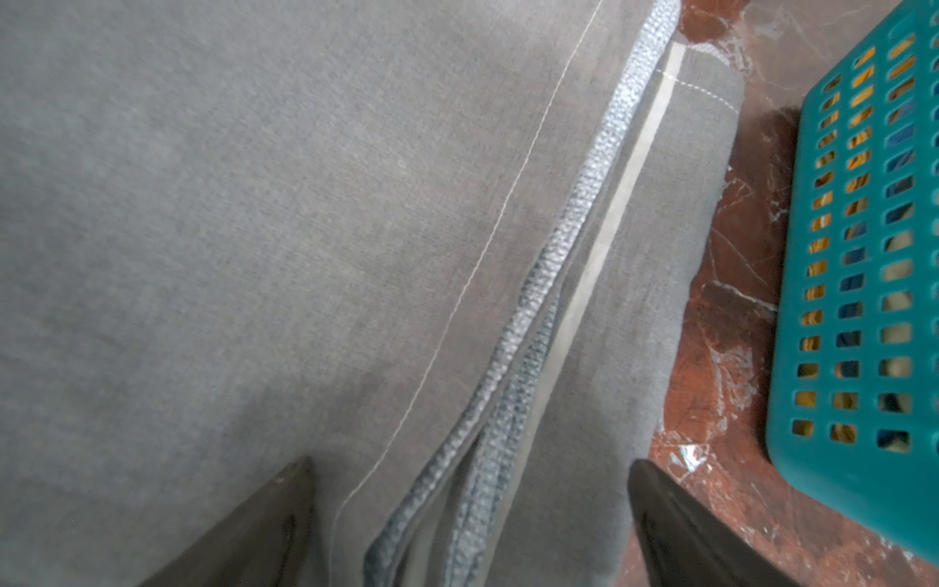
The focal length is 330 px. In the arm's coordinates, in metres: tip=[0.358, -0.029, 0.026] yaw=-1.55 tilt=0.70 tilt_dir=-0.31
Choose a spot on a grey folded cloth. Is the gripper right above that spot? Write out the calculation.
Grey folded cloth: pixel (228, 228)
Spot straight below the gripper: (467, 476)
Gap right in the picture ~ -0.068 m
Gap up in the picture ~ 0.066 m
Picture right, in the arm's axes = (cos(yaw), sin(yaw)) = (cos(-1.55), sin(-1.55)) = (0.021, -1.000)
Picture up, in the arm's axes = (-sin(yaw), cos(yaw)) = (1.000, 0.021)
Move = gap right * picture right + gap up * picture up = -0.068 * (0.021, -1.000) + 0.066 * (1.000, 0.021) = (0.065, 0.069) m
Target = tip + move = (0.358, -0.029) + (0.065, 0.069) = (0.423, 0.040) m
Distance to move = sqrt(0.065**2 + 0.069**2) = 0.095 m
Lined up (within 0.02 m)? 0.095 >= 0.02, so no
